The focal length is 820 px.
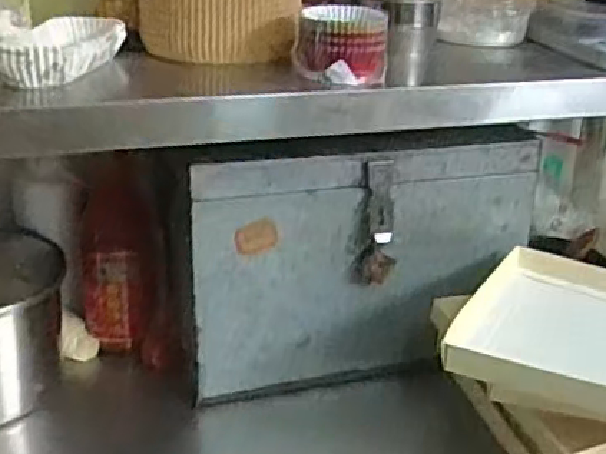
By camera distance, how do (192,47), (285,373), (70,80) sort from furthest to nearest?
1. (285,373)
2. (192,47)
3. (70,80)

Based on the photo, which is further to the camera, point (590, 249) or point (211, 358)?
point (590, 249)

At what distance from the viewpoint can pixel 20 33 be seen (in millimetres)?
697

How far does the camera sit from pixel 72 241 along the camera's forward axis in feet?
2.79

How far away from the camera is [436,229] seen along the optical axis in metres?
0.81

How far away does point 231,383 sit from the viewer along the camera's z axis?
0.80 m

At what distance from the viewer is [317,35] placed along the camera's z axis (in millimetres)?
678

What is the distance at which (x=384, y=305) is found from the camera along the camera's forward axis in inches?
32.42

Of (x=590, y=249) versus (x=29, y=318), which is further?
(x=590, y=249)

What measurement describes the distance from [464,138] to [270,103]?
0.20 meters

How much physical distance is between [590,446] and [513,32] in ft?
1.40

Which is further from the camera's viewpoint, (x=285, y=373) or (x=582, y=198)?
(x=582, y=198)

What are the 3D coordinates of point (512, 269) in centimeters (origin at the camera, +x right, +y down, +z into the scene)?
(20.8, 4.3, 80.7)

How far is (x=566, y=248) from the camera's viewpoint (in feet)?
3.38

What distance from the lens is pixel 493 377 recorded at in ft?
2.15

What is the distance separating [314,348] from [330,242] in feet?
0.38

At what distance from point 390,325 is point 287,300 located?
12.3 centimetres

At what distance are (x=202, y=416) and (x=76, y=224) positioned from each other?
0.761 ft

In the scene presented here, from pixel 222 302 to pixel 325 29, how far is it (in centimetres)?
26.7

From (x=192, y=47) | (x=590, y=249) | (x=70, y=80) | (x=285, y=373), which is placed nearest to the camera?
(x=70, y=80)

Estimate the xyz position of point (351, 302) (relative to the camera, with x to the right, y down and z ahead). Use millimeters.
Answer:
(48, 75, 810)

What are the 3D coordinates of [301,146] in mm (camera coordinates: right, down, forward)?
(-1, -70, 713)

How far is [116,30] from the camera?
730 mm
